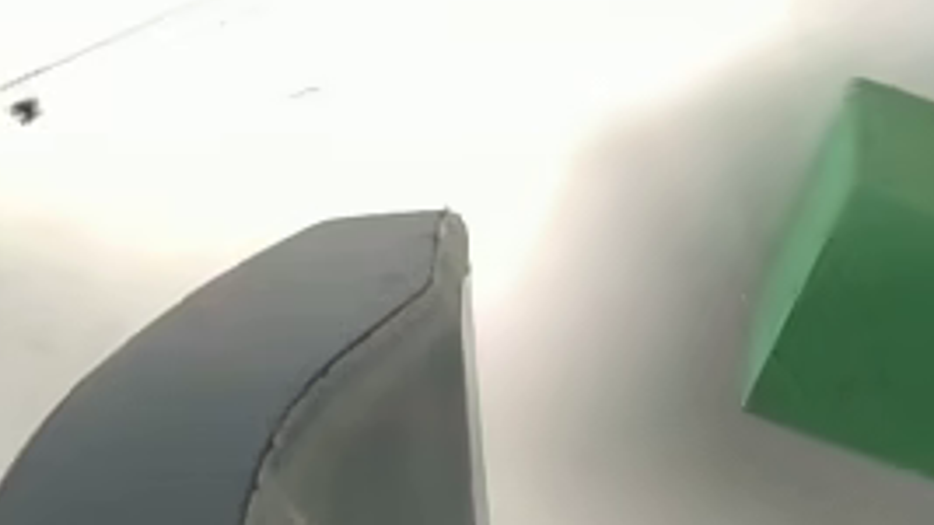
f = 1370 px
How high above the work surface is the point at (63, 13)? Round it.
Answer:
Its height is 0.00 m.
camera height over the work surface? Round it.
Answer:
The camera is at 0.20 m.
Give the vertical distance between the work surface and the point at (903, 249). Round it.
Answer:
Its height is 0.04 m.
